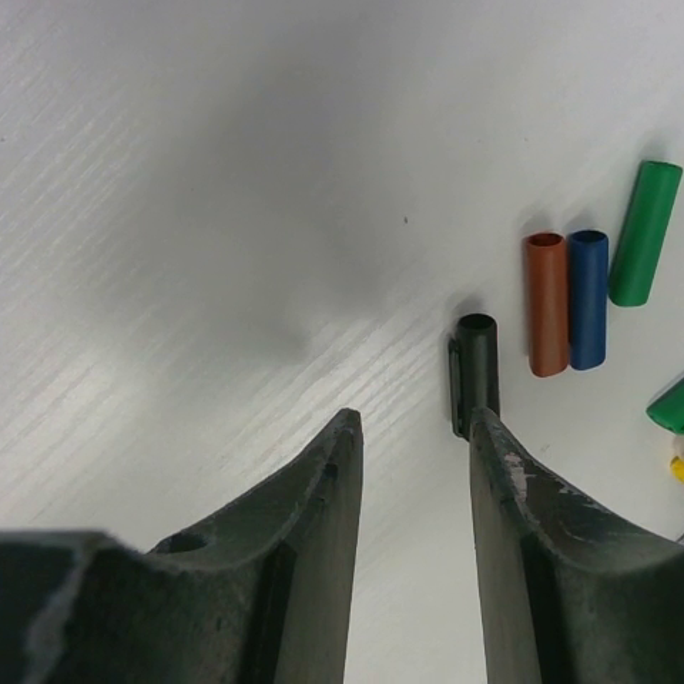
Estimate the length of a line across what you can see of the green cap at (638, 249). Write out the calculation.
Actual size: about 4.2 cm
Edges: (623, 305), (662, 163)
Size in the image = sqrt((662 - 623)^2 + (305 - 163)^2) = 147 px
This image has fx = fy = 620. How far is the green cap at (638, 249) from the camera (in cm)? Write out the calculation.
Distance = focal length * actual size / size in the image = 620 * 4.2 / 147 = 17.7 cm
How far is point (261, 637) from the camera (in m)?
0.055
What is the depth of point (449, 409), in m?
0.186
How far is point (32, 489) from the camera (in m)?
0.142
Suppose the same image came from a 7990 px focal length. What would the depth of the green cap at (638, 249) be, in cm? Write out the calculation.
Distance = focal length * actual size / size in the image = 7990 * 4.2 / 147 = 228.3 cm
